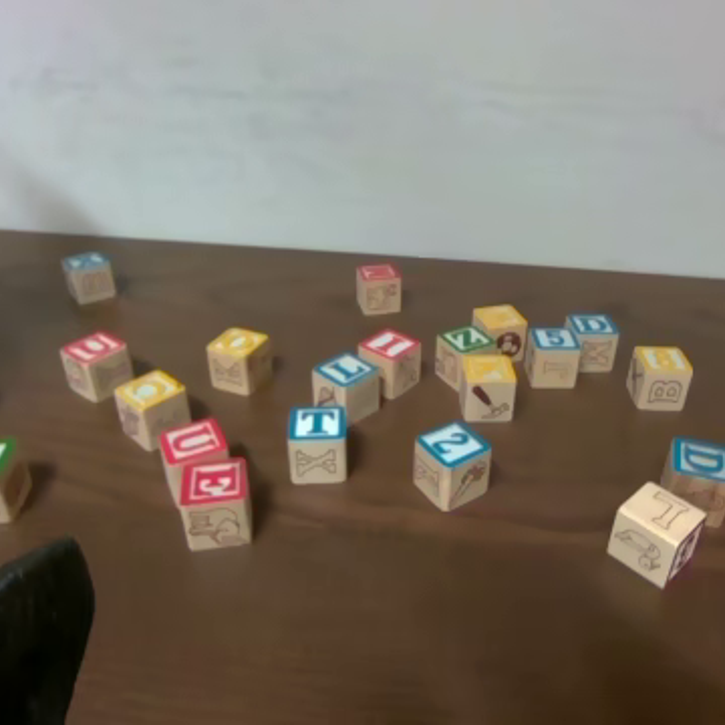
The block seen at (657, 520) is the target; the vertical direction the red-faced cube seen at (389, 351) needs to travel in the image is down.
The photo shows the block seen at (657, 520), relative to the red-faced cube seen at (389, 351), on the right.
